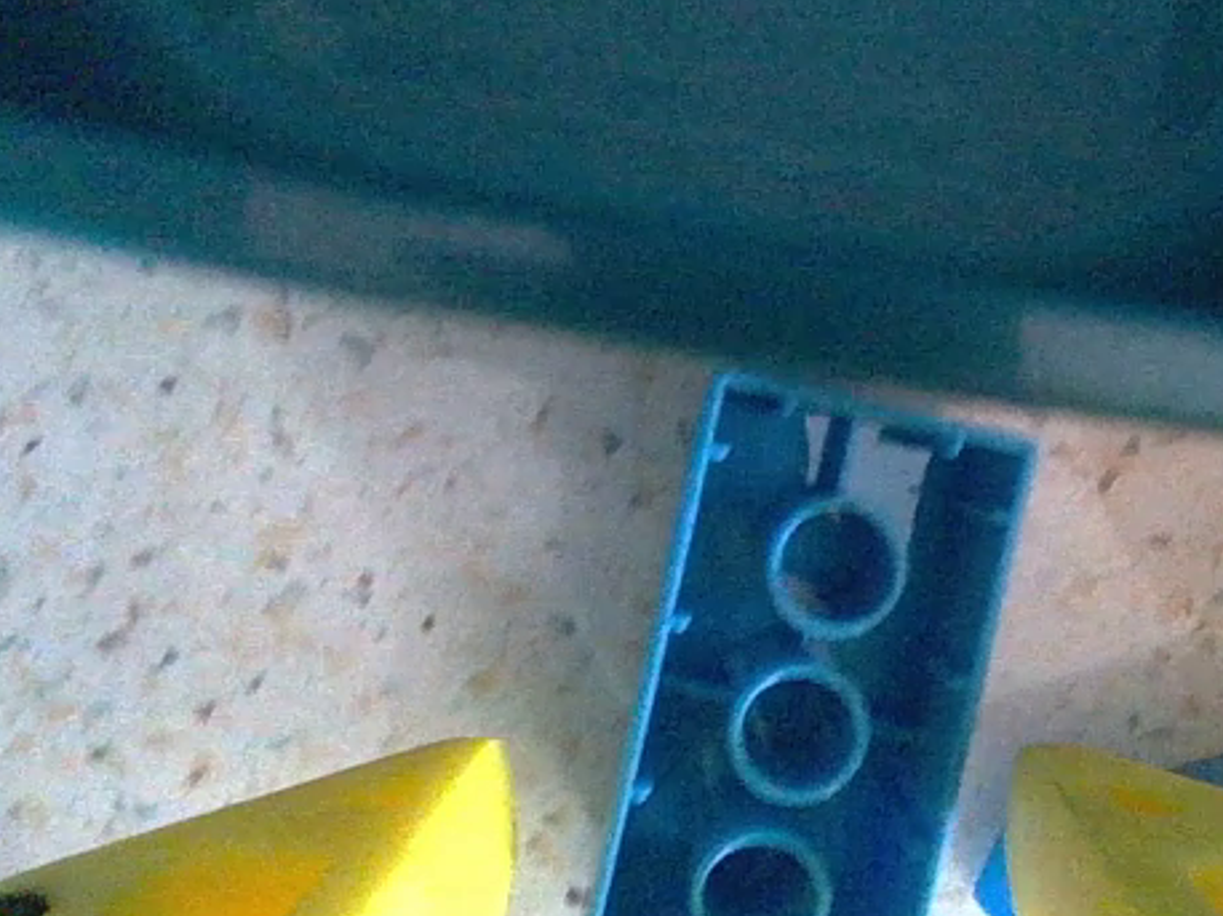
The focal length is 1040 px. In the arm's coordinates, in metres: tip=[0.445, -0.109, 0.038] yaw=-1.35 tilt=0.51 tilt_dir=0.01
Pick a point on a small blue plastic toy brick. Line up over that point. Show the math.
Small blue plastic toy brick: at (842, 538)
Going straight down, the gripper lands at: (755, 786)
Error right in the image ≈ 0.010 m
Error up in the image ≈ 0.022 m
Image right, in the arm's axes = (cos(yaw), sin(yaw)) = (cos(-1.35), sin(-1.35)) = (0.219, -0.976)
Image up, in the arm's axes = (-sin(yaw), cos(yaw)) = (0.976, 0.219)
Move = error right · image right + error up · image up = 0.010 · (0.219, -0.976) + 0.022 · (0.976, 0.219) = (0.024, -0.005) m
Goal = tip + move = (0.445, -0.109) + (0.024, -0.005) = (0.469, -0.114) m
Distance to move = √(0.024² + (-0.005)²) = 0.025 m
Already lined up (within 0.02 m)? 0.025 ≥ 0.02, so no
